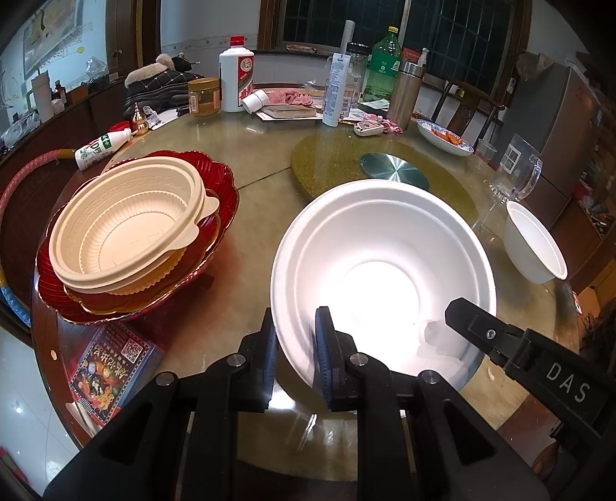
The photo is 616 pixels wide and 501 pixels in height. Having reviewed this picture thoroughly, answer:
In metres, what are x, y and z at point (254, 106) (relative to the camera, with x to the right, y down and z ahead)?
(-0.090, -0.313, 0.433)

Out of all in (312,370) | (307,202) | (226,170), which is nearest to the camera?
(312,370)

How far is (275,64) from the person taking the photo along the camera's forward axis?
125.4cm

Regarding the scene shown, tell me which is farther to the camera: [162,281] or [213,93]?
[213,93]

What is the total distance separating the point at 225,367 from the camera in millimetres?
74

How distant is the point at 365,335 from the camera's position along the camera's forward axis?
0.460ft

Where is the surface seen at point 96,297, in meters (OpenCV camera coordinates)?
(-0.137, 0.031, 0.118)

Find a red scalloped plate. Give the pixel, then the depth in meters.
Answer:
(220, 181), 0.196 meters

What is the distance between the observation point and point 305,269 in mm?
131

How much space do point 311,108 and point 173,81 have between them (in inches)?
16.04

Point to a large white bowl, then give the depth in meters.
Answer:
(385, 270), 0.159 meters

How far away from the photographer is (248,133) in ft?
1.406

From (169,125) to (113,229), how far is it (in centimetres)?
40.0

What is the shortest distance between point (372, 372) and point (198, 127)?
0.546 meters

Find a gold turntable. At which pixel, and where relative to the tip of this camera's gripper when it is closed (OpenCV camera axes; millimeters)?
(347, 166), offset (78, -168, 213)

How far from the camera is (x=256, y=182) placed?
0.324 meters

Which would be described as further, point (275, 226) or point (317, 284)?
point (275, 226)

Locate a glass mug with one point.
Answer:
[516,174]

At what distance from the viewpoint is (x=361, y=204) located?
14.3 centimetres

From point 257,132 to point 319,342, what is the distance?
1.476ft

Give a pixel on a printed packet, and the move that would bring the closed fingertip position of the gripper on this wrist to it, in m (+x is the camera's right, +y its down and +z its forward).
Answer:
[111, 362], offset (-0.143, 0.050, -0.003)

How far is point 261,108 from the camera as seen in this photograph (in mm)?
454
